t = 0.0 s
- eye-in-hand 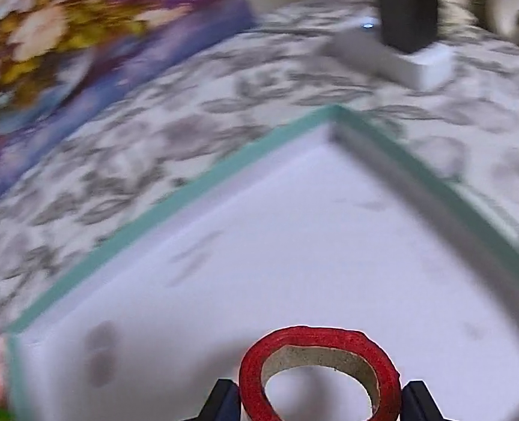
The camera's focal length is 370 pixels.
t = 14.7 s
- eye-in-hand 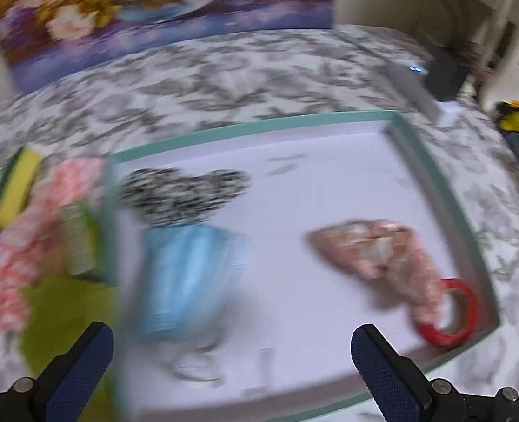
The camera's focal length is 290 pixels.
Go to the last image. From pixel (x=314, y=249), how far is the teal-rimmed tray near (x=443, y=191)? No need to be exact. 141 millimeters
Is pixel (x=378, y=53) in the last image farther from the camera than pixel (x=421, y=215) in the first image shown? yes
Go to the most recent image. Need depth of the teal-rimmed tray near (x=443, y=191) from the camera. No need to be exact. 229 millimeters
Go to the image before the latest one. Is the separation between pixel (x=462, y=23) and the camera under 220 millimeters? no
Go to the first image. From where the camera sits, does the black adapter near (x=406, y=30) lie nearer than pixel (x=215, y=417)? no
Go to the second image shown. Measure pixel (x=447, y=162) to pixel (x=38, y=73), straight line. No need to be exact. 646 millimeters
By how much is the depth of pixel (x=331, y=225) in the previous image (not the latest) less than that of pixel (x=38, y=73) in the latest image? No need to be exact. 140 millimeters
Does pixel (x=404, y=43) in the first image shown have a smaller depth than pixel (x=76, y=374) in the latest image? no
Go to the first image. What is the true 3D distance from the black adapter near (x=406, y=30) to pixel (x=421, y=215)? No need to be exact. 160 millimeters
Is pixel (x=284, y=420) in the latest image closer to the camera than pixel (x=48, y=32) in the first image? yes
